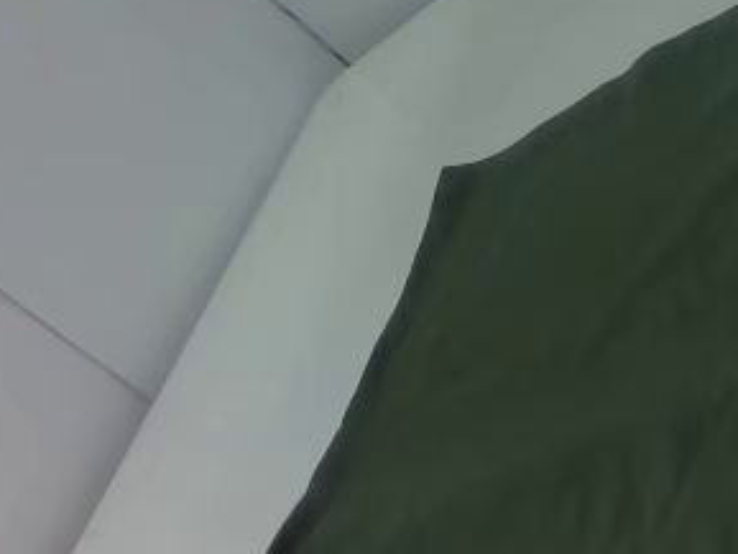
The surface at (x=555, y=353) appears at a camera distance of 26.3 inches.
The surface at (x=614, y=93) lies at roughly 31.8 inches from the camera.
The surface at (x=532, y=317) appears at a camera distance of 28.1 inches.
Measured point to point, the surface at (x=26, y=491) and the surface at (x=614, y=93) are 20.9 inches apart.
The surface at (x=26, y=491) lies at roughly 43.6 inches from the camera.
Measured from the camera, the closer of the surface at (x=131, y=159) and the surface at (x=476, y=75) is the surface at (x=476, y=75).
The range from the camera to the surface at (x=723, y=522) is 19.5 inches.
